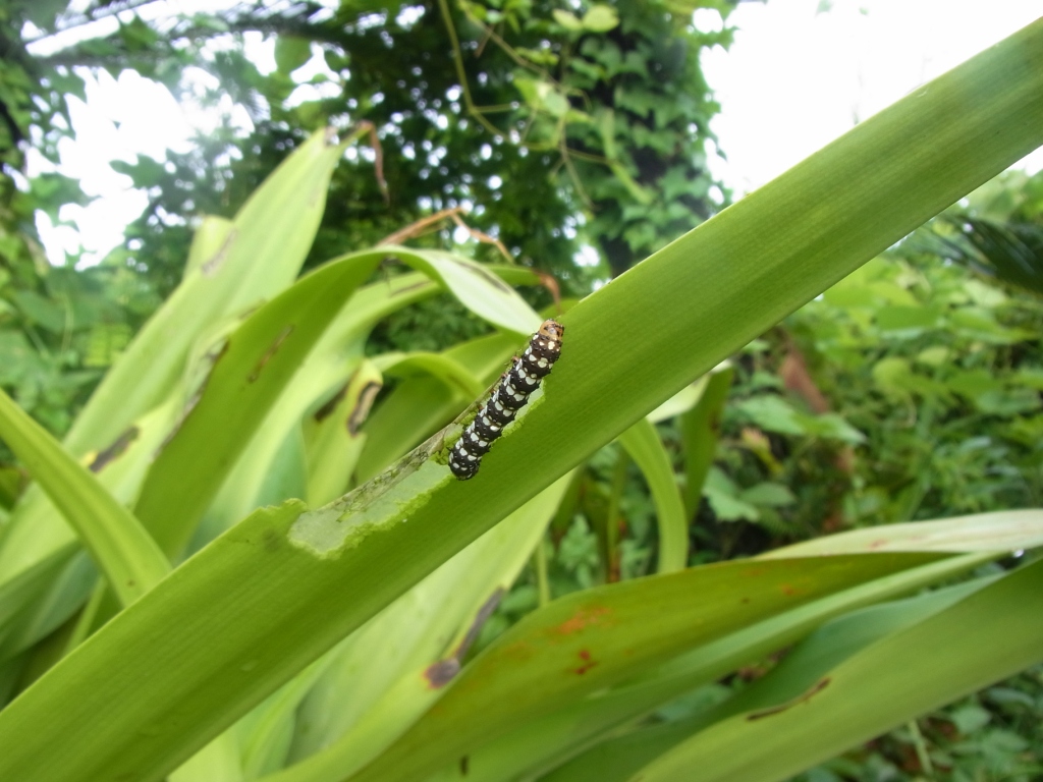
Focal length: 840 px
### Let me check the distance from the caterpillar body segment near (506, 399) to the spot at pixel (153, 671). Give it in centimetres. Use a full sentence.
The 3D distance between the caterpillar body segment near (506, 399) and the spot at pixel (153, 671) comes to 9 centimetres.

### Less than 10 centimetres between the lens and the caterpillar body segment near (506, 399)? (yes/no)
no

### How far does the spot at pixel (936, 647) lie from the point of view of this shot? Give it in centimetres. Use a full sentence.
Looking through the camera, the spot at pixel (936, 647) is about 23 centimetres away.

